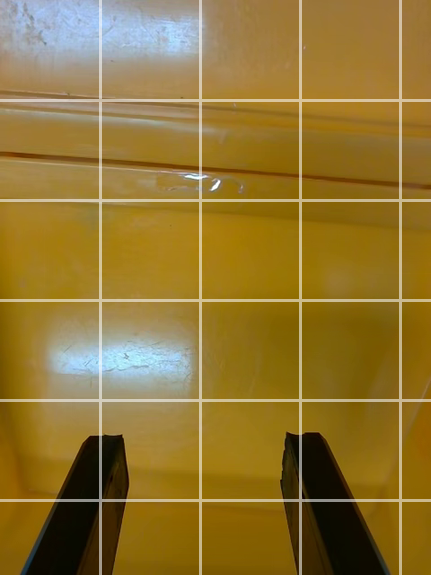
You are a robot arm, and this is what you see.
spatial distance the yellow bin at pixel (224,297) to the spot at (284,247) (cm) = 4.7
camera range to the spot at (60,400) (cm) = 25.7
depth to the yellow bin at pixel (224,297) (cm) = 21.6
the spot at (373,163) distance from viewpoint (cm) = 12.0
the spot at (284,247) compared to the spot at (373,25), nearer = spot at (373,25)
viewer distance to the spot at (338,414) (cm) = 25.1
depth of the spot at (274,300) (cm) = 21.5
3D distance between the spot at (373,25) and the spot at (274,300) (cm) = 14.4
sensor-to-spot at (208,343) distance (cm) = 23.0
